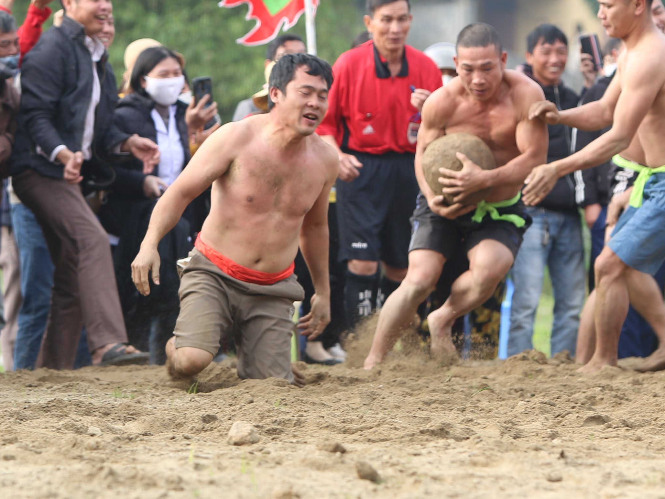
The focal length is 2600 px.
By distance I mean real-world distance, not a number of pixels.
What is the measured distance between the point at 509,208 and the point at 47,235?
2.96m

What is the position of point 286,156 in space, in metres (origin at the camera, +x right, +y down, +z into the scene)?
(-0.23, -0.46, 13.00)

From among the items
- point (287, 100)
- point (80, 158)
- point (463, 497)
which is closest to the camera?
point (463, 497)

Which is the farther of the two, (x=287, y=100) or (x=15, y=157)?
(x=15, y=157)

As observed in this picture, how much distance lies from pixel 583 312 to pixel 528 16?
61.2 meters

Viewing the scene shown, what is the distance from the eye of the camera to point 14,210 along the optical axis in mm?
17184

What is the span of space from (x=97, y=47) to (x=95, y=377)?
3.31 m

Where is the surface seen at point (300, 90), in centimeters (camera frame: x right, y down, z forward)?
(-15, -78, 1266)

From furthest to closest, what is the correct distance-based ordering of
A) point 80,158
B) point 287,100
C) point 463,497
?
point 80,158 > point 287,100 > point 463,497

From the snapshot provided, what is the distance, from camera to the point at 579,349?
1532cm

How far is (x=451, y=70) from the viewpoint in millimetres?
19196

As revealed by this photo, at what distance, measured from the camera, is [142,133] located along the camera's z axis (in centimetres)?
1708

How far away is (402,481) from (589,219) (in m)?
10.6

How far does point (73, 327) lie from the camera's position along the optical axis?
16338mm

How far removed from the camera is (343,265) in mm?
17690

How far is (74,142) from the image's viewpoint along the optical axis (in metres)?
16.0

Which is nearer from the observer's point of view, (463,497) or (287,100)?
(463,497)

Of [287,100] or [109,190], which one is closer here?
[287,100]

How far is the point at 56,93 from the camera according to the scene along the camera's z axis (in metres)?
16.0

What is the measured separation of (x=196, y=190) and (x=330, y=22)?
2670 centimetres

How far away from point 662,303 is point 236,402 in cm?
405

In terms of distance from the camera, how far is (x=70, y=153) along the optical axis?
50.6 ft

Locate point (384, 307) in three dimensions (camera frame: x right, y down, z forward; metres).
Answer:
(0.30, 0.33, 14.93)
